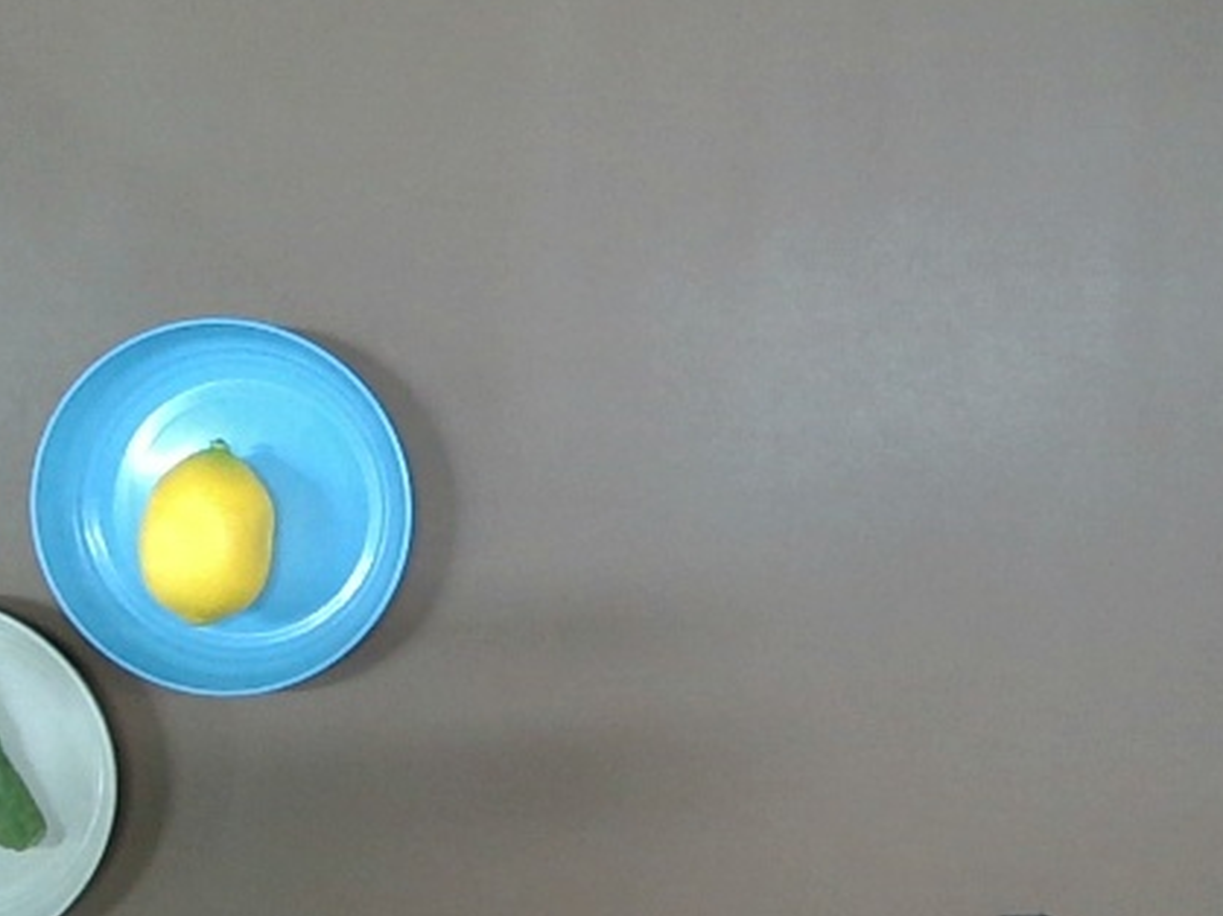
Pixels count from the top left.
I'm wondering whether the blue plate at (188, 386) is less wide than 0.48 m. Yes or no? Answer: yes
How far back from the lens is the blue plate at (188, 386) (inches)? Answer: around 23.6 in
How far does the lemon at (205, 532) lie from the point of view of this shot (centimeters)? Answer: around 54.8 cm
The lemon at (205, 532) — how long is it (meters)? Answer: around 0.086 m
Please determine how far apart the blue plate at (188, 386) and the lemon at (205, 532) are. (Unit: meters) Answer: around 0.099 m
